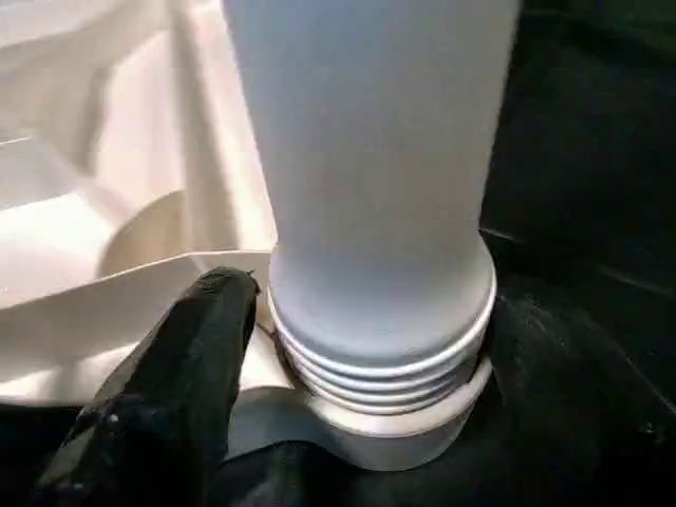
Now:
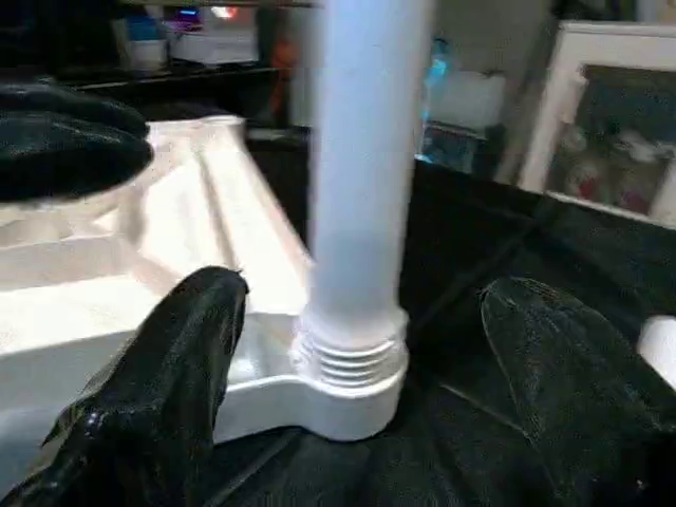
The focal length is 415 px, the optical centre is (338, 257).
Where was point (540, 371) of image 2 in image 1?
on the gripper
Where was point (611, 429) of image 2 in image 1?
on the gripper
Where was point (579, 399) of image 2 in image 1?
on the gripper
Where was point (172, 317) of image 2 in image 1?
on the gripper
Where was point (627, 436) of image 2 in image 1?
on the gripper
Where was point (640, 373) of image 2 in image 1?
on the gripper
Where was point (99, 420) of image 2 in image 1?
on the gripper
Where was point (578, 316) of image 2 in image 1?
on the gripper
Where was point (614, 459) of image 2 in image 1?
on the gripper
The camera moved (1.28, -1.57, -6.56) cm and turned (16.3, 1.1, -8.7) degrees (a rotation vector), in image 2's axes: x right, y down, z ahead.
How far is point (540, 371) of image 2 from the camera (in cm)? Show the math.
In image 1: it moves with the camera, so can't triangulate
Depth ~ 7.7 cm
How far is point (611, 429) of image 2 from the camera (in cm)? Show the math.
In image 1: it moves with the camera, so can't triangulate
Depth ~ 6.1 cm
